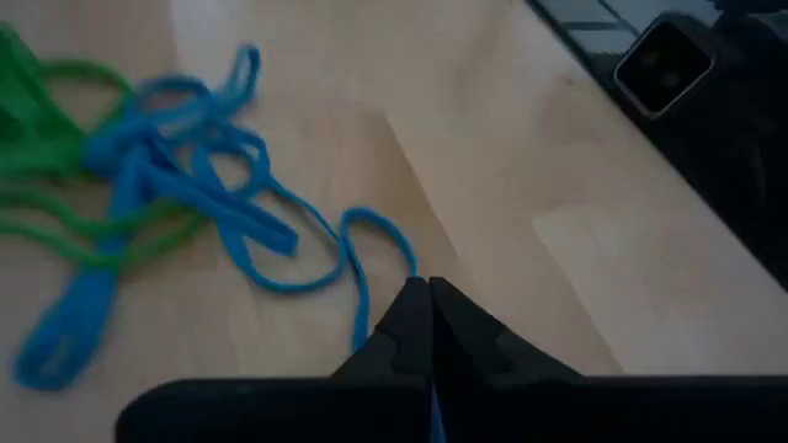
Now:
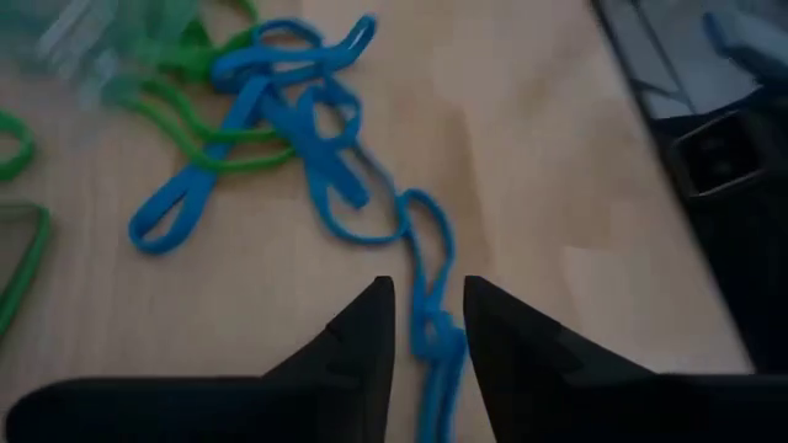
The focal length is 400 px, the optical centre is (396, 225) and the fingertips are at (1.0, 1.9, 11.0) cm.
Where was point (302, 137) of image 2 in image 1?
[204, 196]
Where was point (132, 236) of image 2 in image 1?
[24, 375]
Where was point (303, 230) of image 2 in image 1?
[232, 298]
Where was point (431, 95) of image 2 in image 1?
[343, 105]
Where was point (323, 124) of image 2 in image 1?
[227, 175]
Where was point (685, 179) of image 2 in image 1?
[636, 106]
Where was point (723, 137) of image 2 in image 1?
[657, 49]
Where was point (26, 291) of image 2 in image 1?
out of view
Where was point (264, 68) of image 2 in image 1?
[144, 137]
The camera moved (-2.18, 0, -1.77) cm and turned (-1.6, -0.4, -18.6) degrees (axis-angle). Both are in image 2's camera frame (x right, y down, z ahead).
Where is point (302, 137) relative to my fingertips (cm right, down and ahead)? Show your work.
In image 1: (204, 196)
Lens distortion: small
With the camera's turn undone = (204, 196) rotated by (1.6, 0.4, 18.6) degrees = (228, 126)
Parallax in x = 228 − 302 = -74 px
Pixels from centre = 228 − 396 = -168 px
Depth = (focal length × move right − pixels from centre × move ahead) ÷ parallax = (400 × (-2.18) − (-168) × (-1.77)) ÷ (-74) = (-872 − 297.36) ÷ (-74) = -1169.36 ÷ (-74) = 15.8 cm
Right of the camera = (x − centre x) × depth ÷ focal length = (302 − 396) × 15.8 ÷ 400 = -3.7 cm
Down from the camera = (y − centre y) × depth ÷ focal length = (137 − 225) × 15.8 ÷ 400 = -3.5 cm
Offset = (right, down, depth) − fingertips = (-3.7, -3.5, 15.8) − (1.0, 1.9, 11.0) = (-4.7, -5.4, 4.8) cm
If I closed now, would that point be between the fingertips? no
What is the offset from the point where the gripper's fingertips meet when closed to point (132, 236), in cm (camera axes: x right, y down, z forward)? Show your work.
In image 1: (24, 375)
Lens distortion: small
With the camera's turn undone = (24, 375) rotated by (1.6, 0.4, 18.6) degrees = (5, 238)
Parallax in x = 5 − 132 = -127 px
Pixels from centre = 5 − 396 = -391 px
Depth = (focal length × move right − pixels from centre × move ahead) ÷ parallax = (400 × (-2.18) − (-391) × (-1.77)) ÷ (-127) = (-872 − 692.07) ÷ (-127) = -1564.07 ÷ (-127) = 12.3 cm
Right of the camera = (x − centre x) × depth ÷ focal length = (132 − 396) × 12.3 ÷ 400 = -8.1 cm
Down from the camera = (y − centre y) × depth ÷ focal length = (236 − 225) × 12.3 ÷ 400 = 0.3 cm
Offset = (right, down, depth) − fingertips = (-8.1, 0.3, 12.3) − (1.0, 1.9, 11.0) = (-9.1, -1.6, 1.3) cm
If I closed now, would that point be between the fingertips? no
